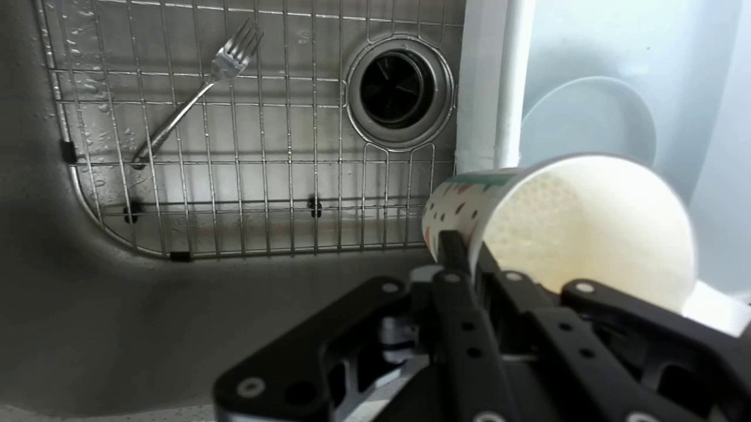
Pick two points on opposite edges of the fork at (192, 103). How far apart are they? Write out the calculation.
Actual size: about 18.9 cm
Edges: (136, 169), (258, 28)
Size in the image = sqrt((258 - 136)^2 + (169 - 28)^2) = 186 px
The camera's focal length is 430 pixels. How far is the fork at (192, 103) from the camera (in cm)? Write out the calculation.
Distance from the camera = focal length * actual size / size in the image = 430 * 18.9 / 186 = 43.7 cm
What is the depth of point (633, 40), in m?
0.451
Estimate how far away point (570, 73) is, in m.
0.447
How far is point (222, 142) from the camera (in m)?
0.451
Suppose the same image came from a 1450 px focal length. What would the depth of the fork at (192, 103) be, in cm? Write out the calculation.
Distance from the camera = focal length * actual size / size in the image = 1450 * 18.9 / 186 = 147.3 cm
